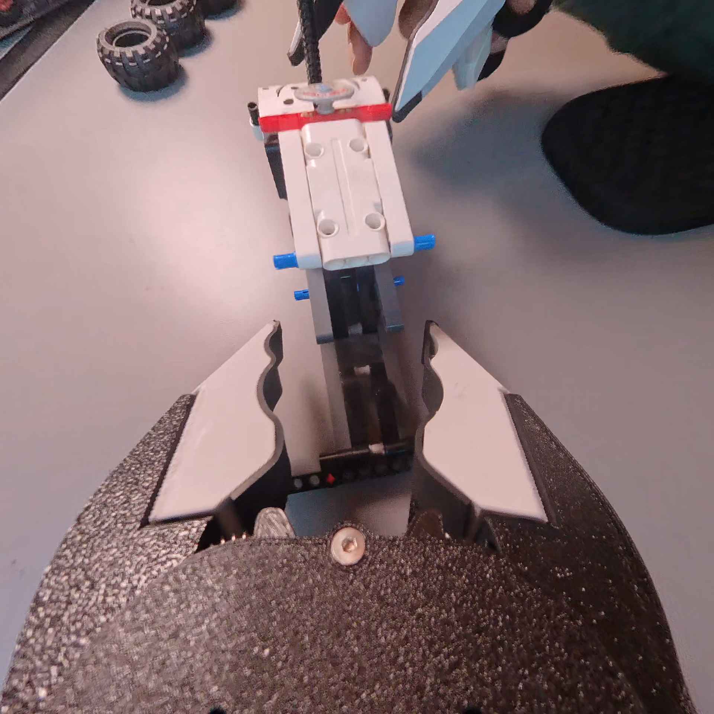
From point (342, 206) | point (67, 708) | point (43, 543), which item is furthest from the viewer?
point (43, 543)

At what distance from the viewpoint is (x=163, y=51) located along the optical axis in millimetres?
233

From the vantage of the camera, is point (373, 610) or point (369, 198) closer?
point (373, 610)

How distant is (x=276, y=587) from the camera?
0.154 ft

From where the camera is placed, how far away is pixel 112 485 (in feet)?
0.216

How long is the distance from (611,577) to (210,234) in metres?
0.239

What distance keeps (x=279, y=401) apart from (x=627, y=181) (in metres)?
0.259

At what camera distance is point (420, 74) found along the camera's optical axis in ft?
0.441

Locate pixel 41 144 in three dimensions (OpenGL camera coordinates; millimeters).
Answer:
(-238, 160, -226)

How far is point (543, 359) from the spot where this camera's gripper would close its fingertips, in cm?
11.1

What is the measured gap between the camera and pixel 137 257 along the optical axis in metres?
0.194

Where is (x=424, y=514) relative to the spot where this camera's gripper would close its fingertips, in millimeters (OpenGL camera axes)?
(13, -46, 93)

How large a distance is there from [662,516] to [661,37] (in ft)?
0.962

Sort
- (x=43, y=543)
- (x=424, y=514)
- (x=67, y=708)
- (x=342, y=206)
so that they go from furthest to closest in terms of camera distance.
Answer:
(x=43, y=543), (x=342, y=206), (x=424, y=514), (x=67, y=708)

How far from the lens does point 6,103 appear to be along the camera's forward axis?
24.0 centimetres

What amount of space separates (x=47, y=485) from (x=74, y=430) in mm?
27

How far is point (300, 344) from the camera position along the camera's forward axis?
6.90 inches

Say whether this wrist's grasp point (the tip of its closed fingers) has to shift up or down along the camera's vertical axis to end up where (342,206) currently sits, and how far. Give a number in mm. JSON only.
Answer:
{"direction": "up", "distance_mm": 38}

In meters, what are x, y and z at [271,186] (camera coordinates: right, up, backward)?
(-0.061, 0.123, -0.215)

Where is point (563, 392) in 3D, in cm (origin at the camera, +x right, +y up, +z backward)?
(11.5, -2.0, -16.6)

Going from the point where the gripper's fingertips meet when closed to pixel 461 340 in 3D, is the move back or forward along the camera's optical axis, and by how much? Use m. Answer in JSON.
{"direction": "forward", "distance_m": 0.025}

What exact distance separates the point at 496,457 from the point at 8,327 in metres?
0.264

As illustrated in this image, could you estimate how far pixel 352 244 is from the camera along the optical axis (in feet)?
0.332

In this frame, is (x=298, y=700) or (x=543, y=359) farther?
(x=543, y=359)

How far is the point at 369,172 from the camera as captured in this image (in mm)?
108

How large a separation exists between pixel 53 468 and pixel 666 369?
1.097 ft

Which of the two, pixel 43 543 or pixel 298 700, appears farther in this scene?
pixel 43 543
